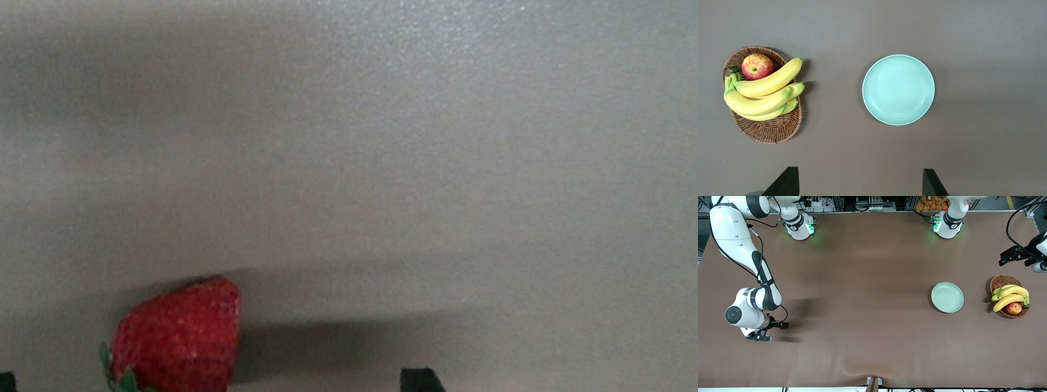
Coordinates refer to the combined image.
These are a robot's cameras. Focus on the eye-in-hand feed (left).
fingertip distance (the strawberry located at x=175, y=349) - 15 mm
